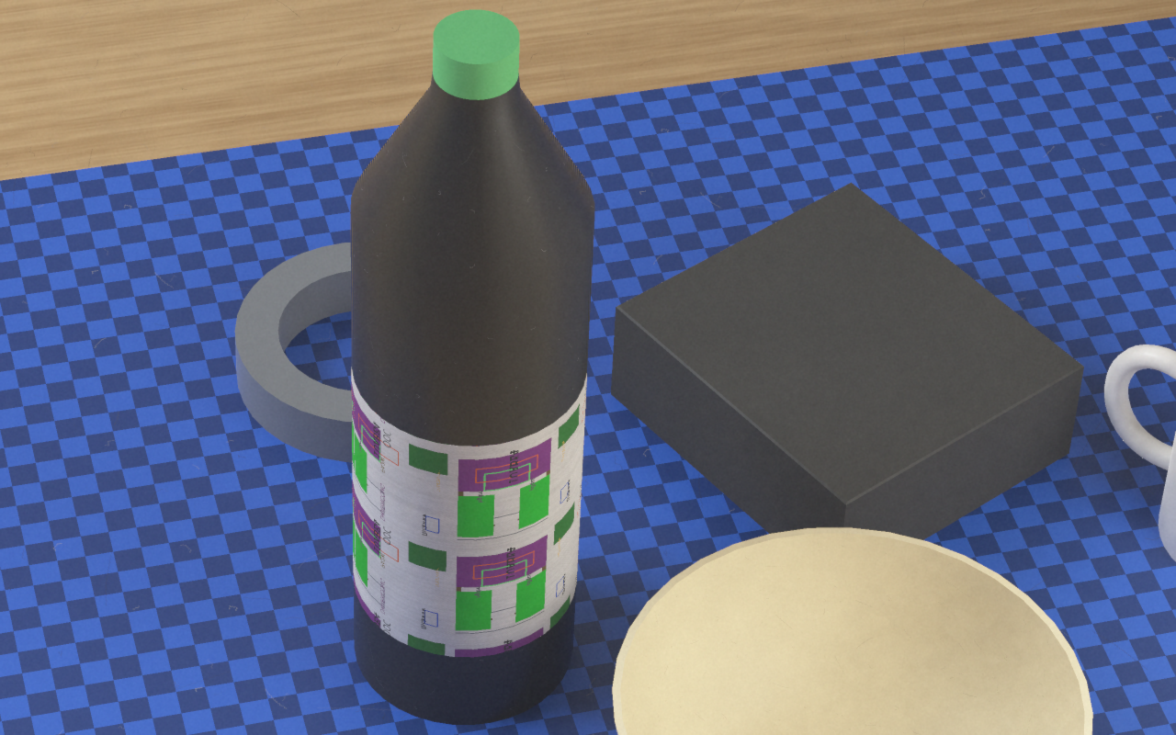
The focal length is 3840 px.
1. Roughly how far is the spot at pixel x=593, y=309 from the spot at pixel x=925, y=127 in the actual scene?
0.2 m
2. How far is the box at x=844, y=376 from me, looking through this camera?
1.6 m
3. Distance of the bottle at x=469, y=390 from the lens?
1.4 m
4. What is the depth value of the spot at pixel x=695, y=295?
1.6 m
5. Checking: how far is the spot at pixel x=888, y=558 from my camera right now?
1.5 m
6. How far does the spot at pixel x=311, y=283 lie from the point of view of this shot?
1.7 m
